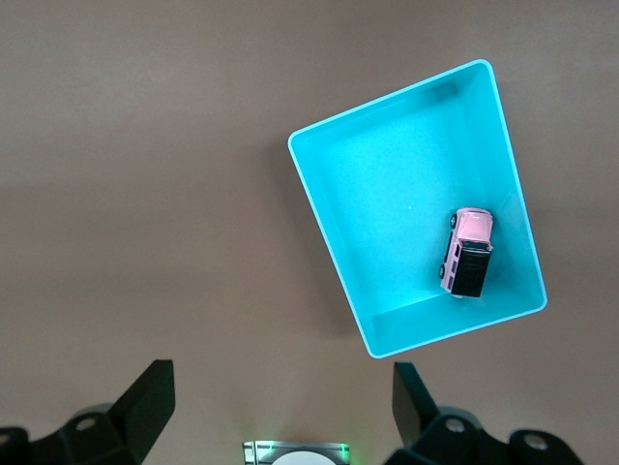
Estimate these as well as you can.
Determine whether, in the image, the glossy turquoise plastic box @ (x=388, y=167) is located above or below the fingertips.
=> Above.
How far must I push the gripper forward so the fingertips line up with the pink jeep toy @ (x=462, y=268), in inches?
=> Approximately 13.8 inches.
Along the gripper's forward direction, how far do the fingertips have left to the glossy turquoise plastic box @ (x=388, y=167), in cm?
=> Approximately 39.1 centimetres.
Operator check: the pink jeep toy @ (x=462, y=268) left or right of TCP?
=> Right.
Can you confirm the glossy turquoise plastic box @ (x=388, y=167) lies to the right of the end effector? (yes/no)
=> Yes.
